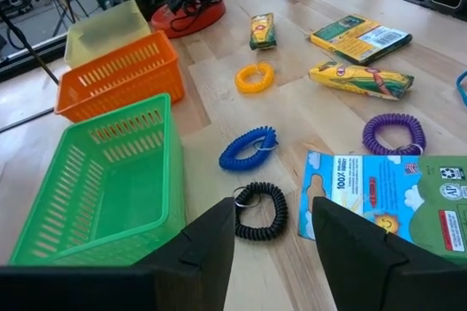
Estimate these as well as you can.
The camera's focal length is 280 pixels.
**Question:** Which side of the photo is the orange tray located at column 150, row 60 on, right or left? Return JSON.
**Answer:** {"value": "left"}

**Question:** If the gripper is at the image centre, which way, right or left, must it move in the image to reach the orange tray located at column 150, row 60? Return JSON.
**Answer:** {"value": "left"}

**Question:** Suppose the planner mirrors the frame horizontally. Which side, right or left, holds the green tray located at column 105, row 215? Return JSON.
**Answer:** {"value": "right"}

